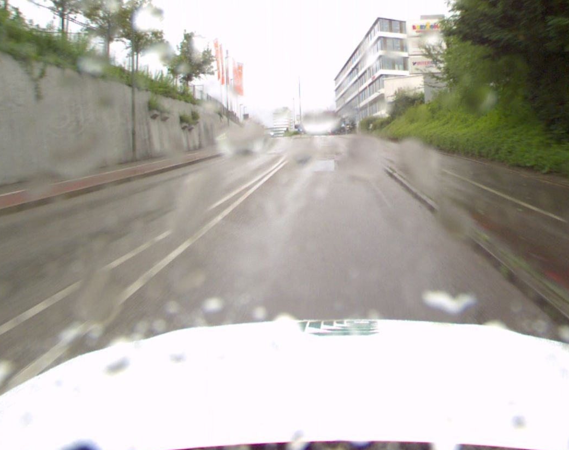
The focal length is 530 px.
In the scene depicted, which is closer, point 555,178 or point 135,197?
point 555,178

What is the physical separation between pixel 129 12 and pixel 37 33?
25.7ft

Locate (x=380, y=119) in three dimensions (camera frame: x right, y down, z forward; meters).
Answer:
(9.16, -9.73, 48.51)

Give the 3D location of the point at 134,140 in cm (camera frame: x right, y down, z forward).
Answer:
(-643, -367, 2321)

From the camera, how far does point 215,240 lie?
7.65 meters

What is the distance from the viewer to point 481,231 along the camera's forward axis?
21.0ft

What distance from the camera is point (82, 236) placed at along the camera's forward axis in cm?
861

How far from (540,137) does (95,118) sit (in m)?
15.5

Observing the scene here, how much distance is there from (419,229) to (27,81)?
13424 mm

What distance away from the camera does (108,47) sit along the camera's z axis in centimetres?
2659

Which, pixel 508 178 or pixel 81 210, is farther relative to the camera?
pixel 81 210

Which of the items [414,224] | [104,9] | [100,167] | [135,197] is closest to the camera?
[414,224]

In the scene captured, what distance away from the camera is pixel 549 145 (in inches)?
432

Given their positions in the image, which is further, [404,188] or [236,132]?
[236,132]

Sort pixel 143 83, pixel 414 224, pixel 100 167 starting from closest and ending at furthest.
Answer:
pixel 414 224
pixel 100 167
pixel 143 83

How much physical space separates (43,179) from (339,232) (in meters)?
11.9

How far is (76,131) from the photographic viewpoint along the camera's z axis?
728 inches

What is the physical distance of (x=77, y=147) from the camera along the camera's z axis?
18.4 metres

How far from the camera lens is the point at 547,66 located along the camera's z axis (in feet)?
35.8

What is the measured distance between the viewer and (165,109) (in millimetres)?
28205

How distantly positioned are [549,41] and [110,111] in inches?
666

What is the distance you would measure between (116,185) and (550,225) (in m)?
11.2

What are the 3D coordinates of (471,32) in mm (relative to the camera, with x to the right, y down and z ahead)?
(4365, -4371, 11438)
